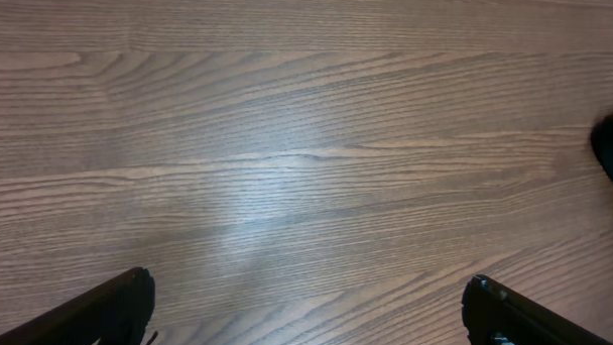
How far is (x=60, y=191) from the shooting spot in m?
0.309

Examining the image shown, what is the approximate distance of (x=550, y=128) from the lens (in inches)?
19.03

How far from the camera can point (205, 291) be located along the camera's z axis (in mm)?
328

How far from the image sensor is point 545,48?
50.6 cm

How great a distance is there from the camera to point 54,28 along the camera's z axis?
0.329 m

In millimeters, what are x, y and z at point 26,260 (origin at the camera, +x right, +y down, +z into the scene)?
(-251, 79, 294)

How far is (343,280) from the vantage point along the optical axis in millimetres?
366

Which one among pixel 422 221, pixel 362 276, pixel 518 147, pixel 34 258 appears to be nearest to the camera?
pixel 34 258

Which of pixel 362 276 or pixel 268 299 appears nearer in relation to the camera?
pixel 268 299

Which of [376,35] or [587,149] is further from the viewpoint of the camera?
[587,149]

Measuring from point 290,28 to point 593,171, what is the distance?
0.500 metres

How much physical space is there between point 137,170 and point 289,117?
0.557ft

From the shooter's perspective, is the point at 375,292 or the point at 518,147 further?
the point at 518,147

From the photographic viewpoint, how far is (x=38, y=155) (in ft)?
1.013

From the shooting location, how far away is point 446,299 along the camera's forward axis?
15.57 inches

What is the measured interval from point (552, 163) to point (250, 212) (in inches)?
17.38

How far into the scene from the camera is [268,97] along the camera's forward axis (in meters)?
0.376

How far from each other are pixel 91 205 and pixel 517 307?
0.350 m

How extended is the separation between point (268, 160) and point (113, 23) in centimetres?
21.8

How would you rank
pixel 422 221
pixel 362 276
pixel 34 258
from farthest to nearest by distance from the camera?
pixel 422 221, pixel 362 276, pixel 34 258

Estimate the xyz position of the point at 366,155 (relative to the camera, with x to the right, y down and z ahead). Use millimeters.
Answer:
(73, -20, 397)

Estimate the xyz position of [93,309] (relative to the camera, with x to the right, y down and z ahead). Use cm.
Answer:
(-4.6, 2.9, 7.1)

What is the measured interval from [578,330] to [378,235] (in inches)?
12.93
